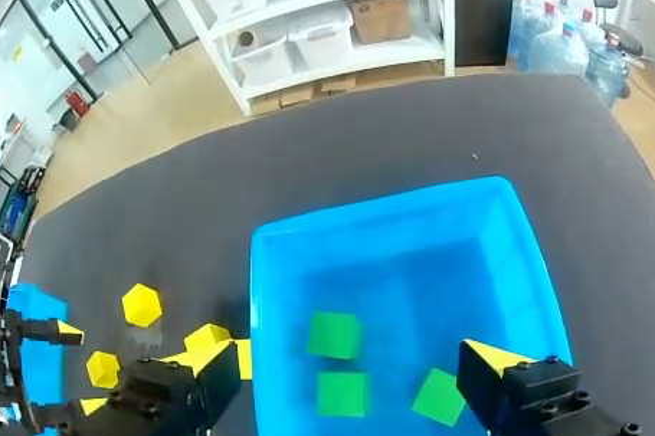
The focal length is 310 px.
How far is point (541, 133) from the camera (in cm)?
26.7
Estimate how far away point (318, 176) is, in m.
0.292
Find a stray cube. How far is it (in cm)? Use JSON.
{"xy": [336, 335], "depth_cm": 18.9}
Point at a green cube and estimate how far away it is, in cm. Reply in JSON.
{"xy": [441, 400], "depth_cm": 15.8}
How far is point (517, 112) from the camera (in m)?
0.283
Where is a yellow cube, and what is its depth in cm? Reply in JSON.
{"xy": [140, 302], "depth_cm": 23.8}
